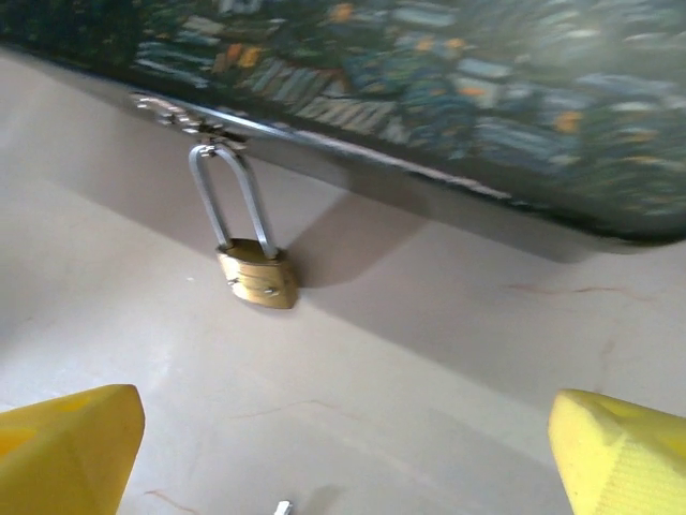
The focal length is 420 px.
Compare the depth of the point at (382, 307) and the point at (523, 18). Which is farther? -> the point at (382, 307)
Estimate depth: the point at (541, 477). I need it in inches. Roughly is fine. -> 6 inches
Find the distance between the point at (112, 358) and the camera. I need it in inches. Roughly is fine. -> 8 inches
From this vantage point, how far off is the point at (161, 86)? I need it in inches. Roughly is fine. -> 4 inches
Tell me how far it is between the point at (541, 477) and the point at (523, 18). I need it in inches. Roughly is fine. -> 6 inches
